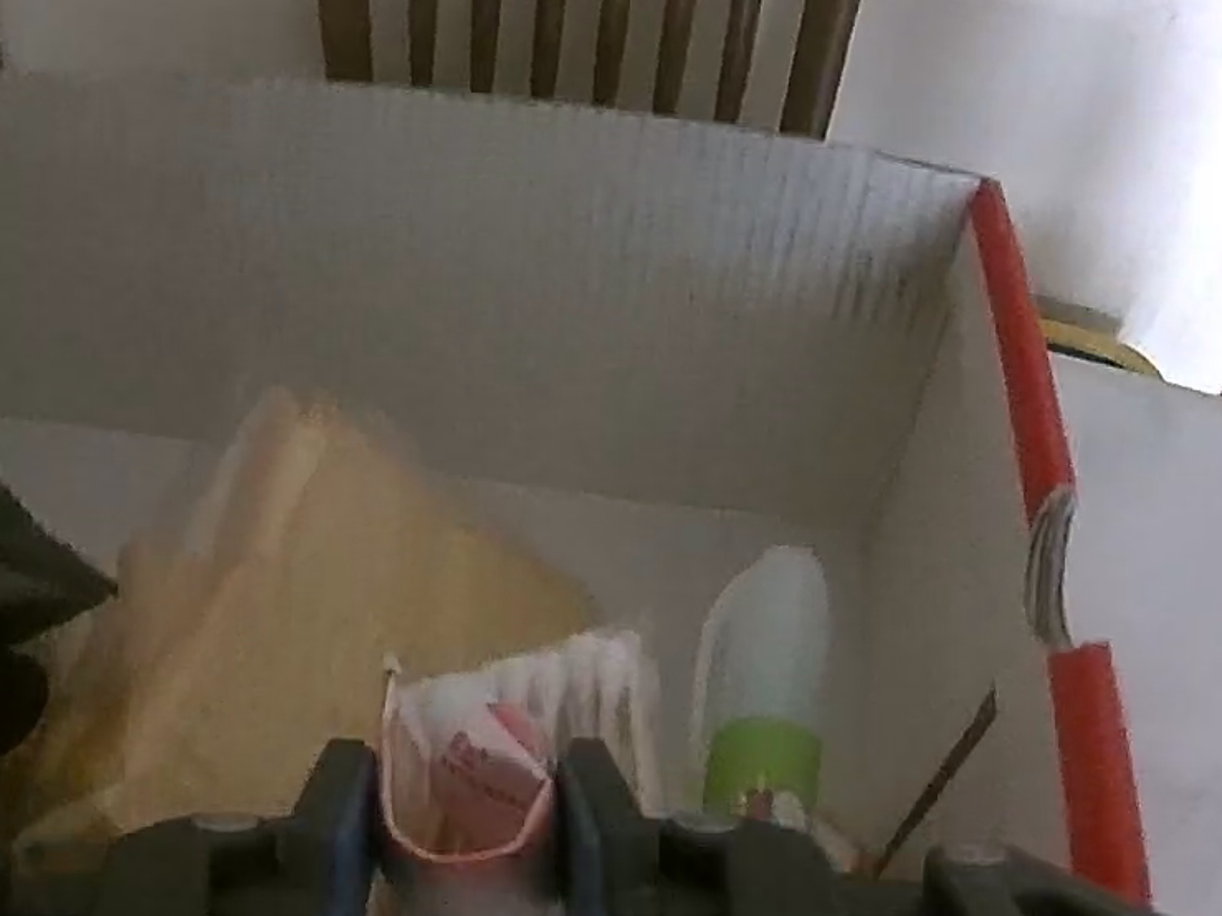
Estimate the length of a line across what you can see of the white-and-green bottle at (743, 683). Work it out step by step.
Actual span ≈ 2.2 cm
Edges: (695, 680), (823, 688)
Span in the image = √((823 − 695)² + (688 − 680)²) = 128 px
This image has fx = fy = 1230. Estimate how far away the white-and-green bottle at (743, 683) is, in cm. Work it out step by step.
Distance from the camera = focal length × actual span ÷ span in the image = 1230 × 2.2 ÷ 128 = 21.1 cm
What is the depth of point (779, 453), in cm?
28.7
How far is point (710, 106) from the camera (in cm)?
98.5
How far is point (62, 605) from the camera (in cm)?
19.4
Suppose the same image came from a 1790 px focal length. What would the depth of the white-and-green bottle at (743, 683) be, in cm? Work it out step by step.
Distance from the camera = focal length × actual span ÷ span in the image = 1790 × 2.2 ÷ 128 = 30.8 cm
